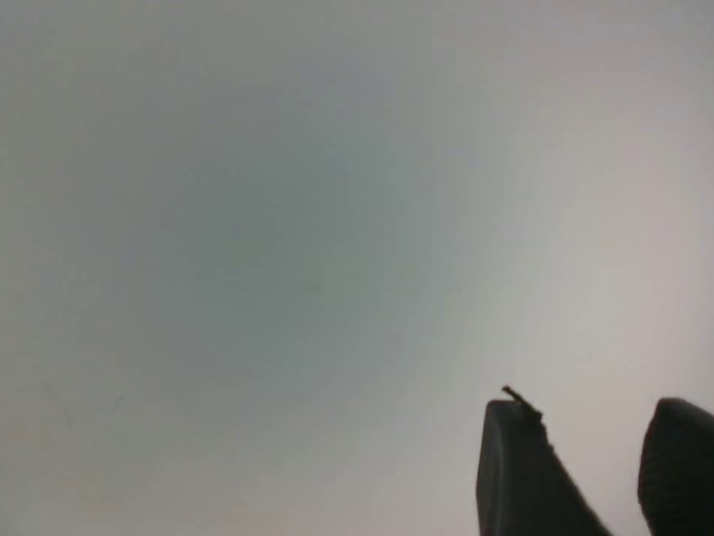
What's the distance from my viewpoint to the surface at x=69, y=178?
approximately 46.9 centimeters
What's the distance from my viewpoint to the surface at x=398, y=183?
approximately 51.8 centimeters
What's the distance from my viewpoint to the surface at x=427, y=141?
approximately 51.4 centimeters
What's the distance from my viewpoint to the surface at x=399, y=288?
approximately 54.0 centimeters
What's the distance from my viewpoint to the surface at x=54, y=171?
approximately 46.7 centimeters
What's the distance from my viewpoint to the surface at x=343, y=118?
approximately 49.6 centimeters
